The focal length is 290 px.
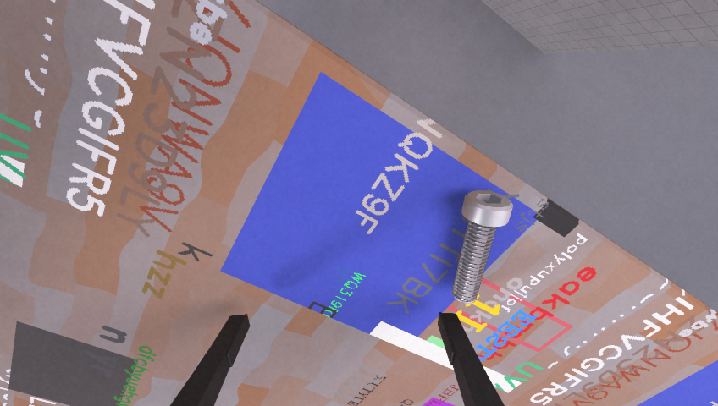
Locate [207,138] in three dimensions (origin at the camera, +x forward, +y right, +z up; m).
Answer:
(0.115, -0.061, 0.026)

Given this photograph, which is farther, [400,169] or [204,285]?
[204,285]

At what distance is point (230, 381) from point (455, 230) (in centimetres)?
17.2

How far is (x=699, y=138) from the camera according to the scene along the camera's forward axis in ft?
2.634

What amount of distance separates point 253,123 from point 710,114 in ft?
3.985

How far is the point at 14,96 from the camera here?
10.7cm

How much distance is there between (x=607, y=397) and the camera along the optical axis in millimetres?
196

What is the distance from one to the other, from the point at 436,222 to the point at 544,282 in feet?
0.234

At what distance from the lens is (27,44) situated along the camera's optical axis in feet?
0.328

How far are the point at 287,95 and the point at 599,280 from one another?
0.585 ft

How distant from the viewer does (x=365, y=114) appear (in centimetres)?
11.1

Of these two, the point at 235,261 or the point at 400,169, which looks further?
the point at 235,261

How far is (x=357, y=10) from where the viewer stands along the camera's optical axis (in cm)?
66.4

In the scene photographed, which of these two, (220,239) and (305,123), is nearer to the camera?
(305,123)

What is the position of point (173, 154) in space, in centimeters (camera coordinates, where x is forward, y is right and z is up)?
(11.8, -7.7, 2.0)

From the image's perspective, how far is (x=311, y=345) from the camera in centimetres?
17.0

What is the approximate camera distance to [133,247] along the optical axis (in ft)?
0.453

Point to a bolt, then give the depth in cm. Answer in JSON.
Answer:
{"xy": [478, 240], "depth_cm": 12.1}
